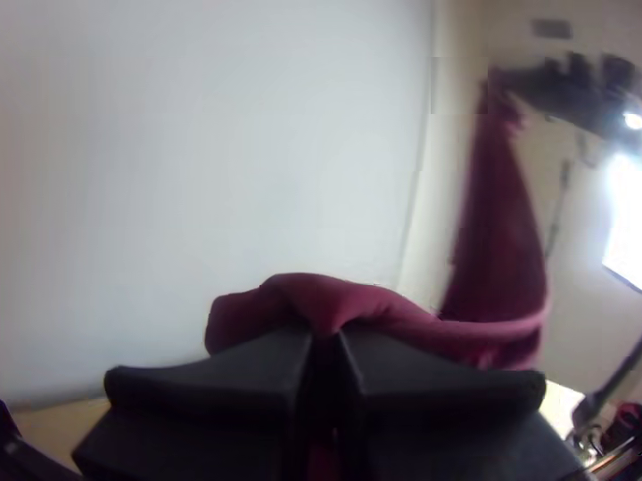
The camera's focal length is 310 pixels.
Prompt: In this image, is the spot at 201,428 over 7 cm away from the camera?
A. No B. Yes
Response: A.

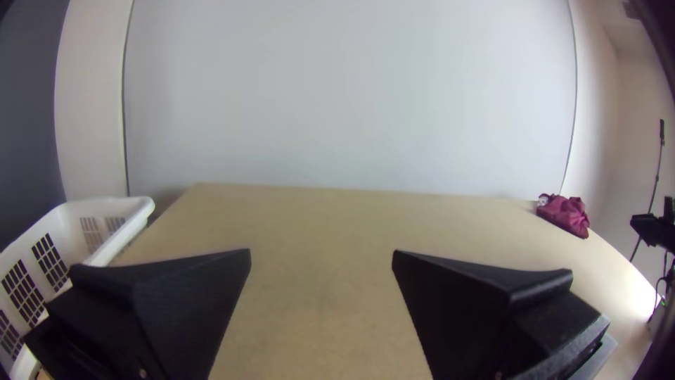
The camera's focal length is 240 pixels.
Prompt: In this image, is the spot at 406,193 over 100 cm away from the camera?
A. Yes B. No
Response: B.

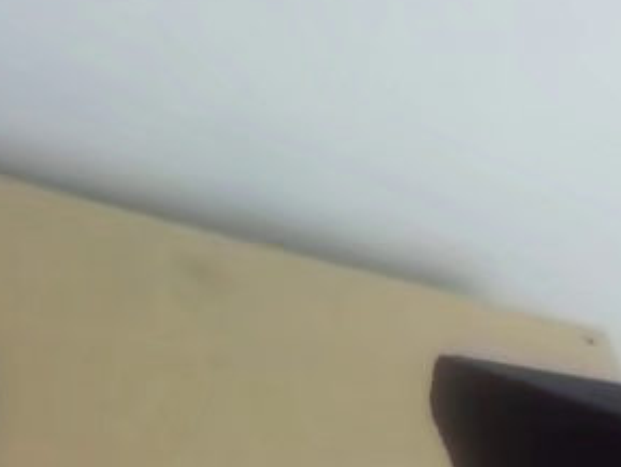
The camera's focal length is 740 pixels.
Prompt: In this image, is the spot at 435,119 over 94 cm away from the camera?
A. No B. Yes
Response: A.

